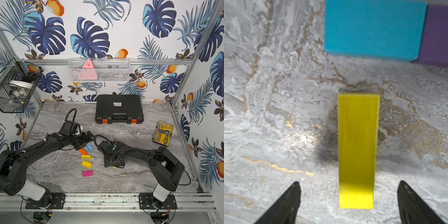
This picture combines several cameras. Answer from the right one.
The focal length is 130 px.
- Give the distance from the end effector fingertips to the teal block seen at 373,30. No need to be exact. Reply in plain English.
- Roughly 0.10 meters.
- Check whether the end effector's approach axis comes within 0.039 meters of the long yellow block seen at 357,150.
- Yes
